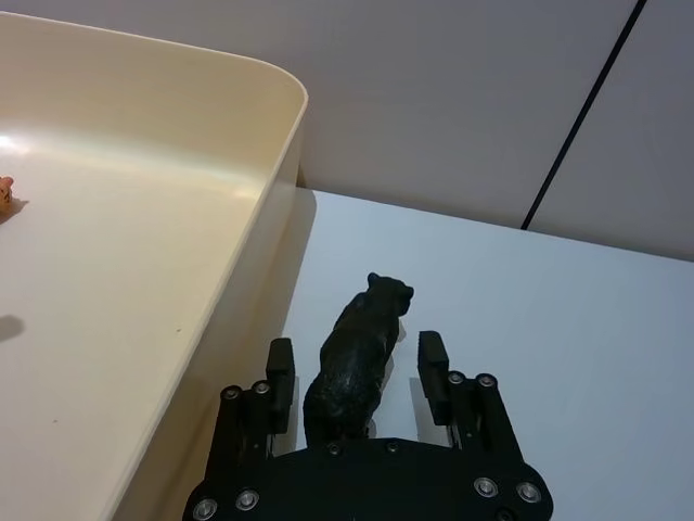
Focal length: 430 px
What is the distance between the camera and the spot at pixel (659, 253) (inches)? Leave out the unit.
12.4
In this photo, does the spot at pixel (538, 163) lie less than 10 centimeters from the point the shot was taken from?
No
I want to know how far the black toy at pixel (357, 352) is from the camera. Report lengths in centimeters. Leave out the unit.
15.5
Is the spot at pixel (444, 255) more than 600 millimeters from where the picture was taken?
No
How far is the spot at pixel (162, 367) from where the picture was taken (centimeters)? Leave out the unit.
19.1
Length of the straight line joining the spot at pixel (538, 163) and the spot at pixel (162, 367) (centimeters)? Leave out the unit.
25.6
